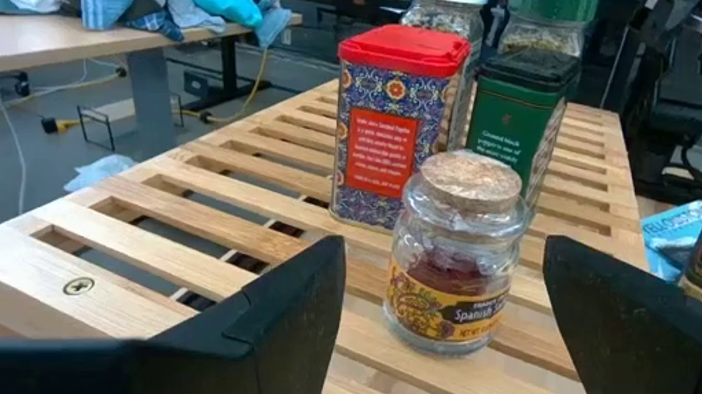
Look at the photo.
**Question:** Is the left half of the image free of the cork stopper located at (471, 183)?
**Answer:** yes

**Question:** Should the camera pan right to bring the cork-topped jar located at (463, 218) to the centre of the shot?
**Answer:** yes

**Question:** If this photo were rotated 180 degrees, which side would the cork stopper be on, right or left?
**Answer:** left

